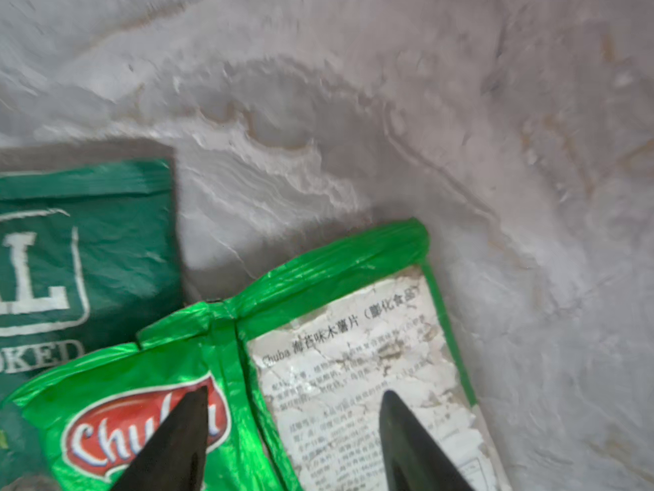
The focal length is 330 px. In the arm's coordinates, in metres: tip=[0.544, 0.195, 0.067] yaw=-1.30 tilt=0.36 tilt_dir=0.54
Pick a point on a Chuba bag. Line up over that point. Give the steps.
Chuba bag: pixel (331, 353)
Going straight down, the gripper lands at: (303, 356)
Offset right in the image ≈ 0.010 m
Offset up in the image ≈ 0.002 m
Image right, in the arm's axes = (cos(yaw), sin(yaw)) = (cos(-1.30), sin(-1.30)) = (0.267, -0.964)
Image up, in the arm's axes = (-sin(yaw), cos(yaw)) = (0.964, 0.267)
Move = offset right × image right + offset up × image up = 0.010 × (0.267, -0.964) + 0.002 × (0.964, 0.267) = (0.005, -0.009) m
Target = tip + move = (0.544, 0.195) + (0.005, -0.009) = (0.549, 0.186) m
Length of the move = √(0.005² + (-0.009)²) = 0.010 m
Lined up already (within 0.02 m)? 0.010 < 0.02, so yes
